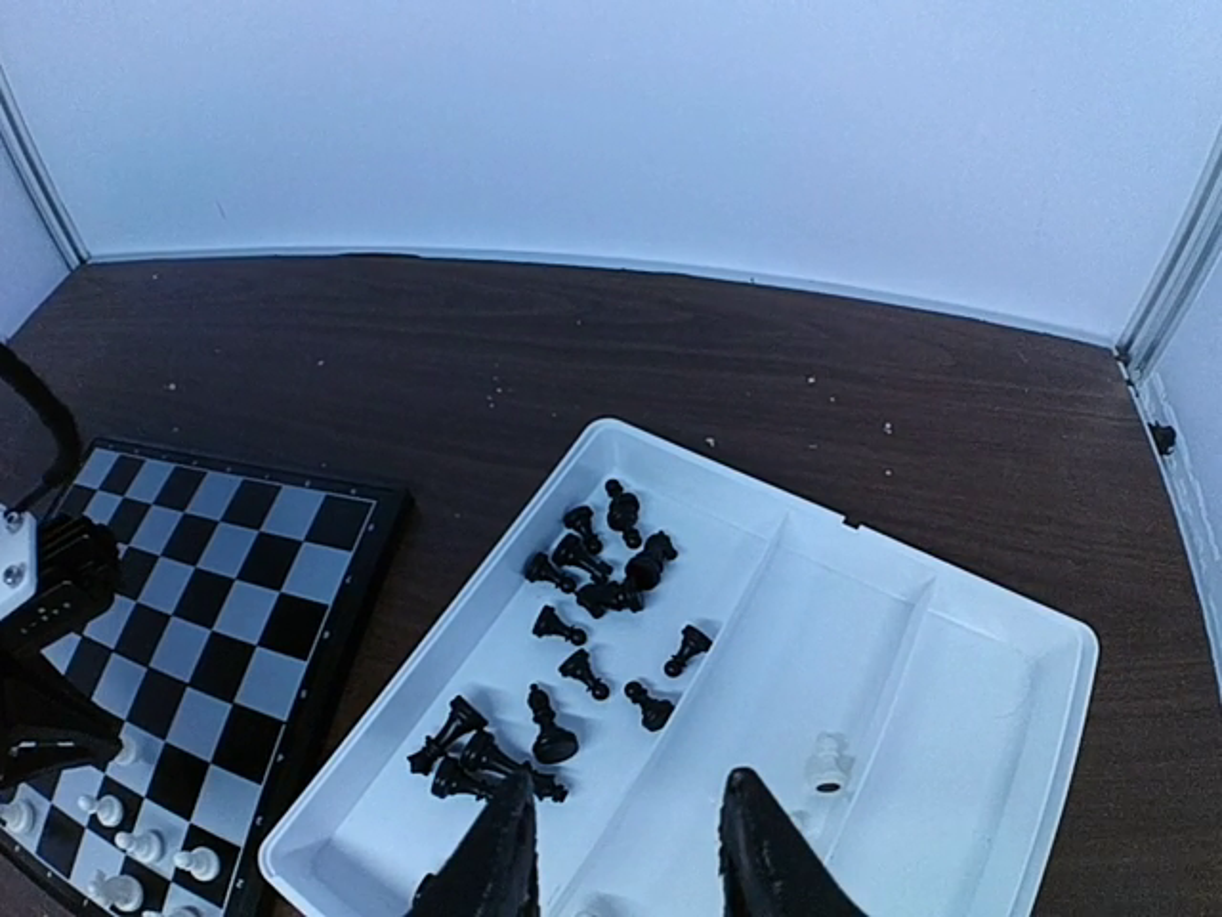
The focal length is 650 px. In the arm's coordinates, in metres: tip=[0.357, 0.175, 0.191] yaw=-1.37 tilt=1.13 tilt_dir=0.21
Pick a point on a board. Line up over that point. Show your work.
Board: at (222, 644)
Where the gripper would land: (649, 874)
Gap right in the image ≈ -0.212 m
Gap up in the image ≈ 0.091 m
Image right, in the arm's axes = (cos(yaw), sin(yaw)) = (cos(-1.37), sin(-1.37)) = (0.199, -0.980)
Image up, in the arm's axes = (-sin(yaw), cos(yaw)) = (0.980, 0.199)
Move = gap right * image right + gap up * image up = -0.212 * (0.199, -0.980) + 0.091 * (0.980, 0.199) = (0.047, 0.226) m
Target = tip + move = (0.357, 0.175) + (0.047, 0.226) = (0.404, 0.401) m
Length of the move = sqrt(0.047^2 + 0.226^2) = 0.231 m
Lined up to begin with (within 0.02 m)? 0.231 >= 0.02, so no
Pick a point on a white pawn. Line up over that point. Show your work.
White pawn: at (197, 860)
Where the gripper would land: (649, 874)
Gap right in the image ≈ -0.198 m
Gap up in the image ≈ -0.019 m (measured parallel to the ground, though from here the point appears above the landing spot)
Image right, in the arm's axes = (cos(yaw), sin(yaw)) = (cos(-1.37), sin(-1.37)) = (0.199, -0.980)
Image up, in the arm's axes = (-sin(yaw), cos(yaw)) = (0.980, 0.199)
Move = gap right * image right + gap up * image up = -0.198 * (0.199, -0.980) + (-0.019) * (0.980, 0.199) = (-0.058, 0.190) m
Target = tip + move = (0.357, 0.175) + (-0.058, 0.190) = (0.299, 0.365) m
Length of the move = sqrt((-0.058)^2 + 0.190^2) = 0.199 m
Lined up to begin with (within 0.02 m)? 0.199 >= 0.02, so no
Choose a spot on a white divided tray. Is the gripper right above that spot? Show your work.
White divided tray: at (951, 682)
Where the gripper would land: (649, 874)
Gap right in the image ≈ 0.148 m
Gap up in the image ≈ 0.074 m
Image right, in the arm's axes = (cos(yaw), sin(yaw)) = (cos(-1.37), sin(-1.37)) = (0.199, -0.980)
Image up, in the arm's axes = (-sin(yaw), cos(yaw)) = (0.980, 0.199)
Move = gap right * image right + gap up * image up = 0.148 * (0.199, -0.980) + 0.074 * (0.980, 0.199) = (0.102, -0.130) m
Target = tip + move = (0.357, 0.175) + (0.102, -0.130) = (0.459, 0.045) m
Length of the move = sqrt(0.102^2 + (-0.130)^2) = 0.165 m
Lined up (within 0.02 m)? 0.165 >= 0.02, so no
